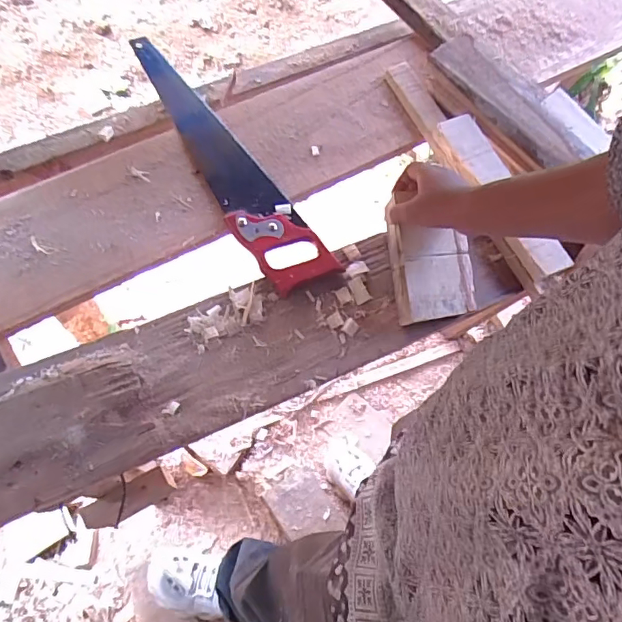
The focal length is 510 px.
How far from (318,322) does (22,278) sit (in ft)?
1.215

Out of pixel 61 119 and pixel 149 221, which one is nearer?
pixel 149 221

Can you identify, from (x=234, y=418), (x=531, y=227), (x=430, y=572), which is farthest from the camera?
(x=234, y=418)

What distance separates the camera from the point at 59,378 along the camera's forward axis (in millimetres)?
583

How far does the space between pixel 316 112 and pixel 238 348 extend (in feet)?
1.235

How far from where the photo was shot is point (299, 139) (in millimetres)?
739

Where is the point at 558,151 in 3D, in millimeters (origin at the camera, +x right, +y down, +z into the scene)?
(345, -223, 712)

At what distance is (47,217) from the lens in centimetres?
65.7

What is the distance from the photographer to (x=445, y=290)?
25.03 inches

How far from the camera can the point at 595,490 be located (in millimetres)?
194

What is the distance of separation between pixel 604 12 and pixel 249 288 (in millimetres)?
856

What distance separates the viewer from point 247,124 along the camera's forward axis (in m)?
0.739

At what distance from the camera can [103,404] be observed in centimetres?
56.1

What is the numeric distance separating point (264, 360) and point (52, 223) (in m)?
0.329

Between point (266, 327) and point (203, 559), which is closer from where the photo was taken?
point (266, 327)

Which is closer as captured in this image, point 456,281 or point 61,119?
point 456,281

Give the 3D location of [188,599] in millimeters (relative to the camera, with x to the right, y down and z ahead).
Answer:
(-247, 580, 1022)

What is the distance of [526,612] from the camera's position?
0.230 meters

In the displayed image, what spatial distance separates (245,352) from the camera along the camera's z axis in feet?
2.046

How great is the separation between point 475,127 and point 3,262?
658 mm

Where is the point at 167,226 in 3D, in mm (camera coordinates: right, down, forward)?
(-190, -112, 672)

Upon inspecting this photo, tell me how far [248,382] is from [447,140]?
0.429 m

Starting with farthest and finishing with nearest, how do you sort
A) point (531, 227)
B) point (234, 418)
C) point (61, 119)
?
point (61, 119) → point (234, 418) → point (531, 227)
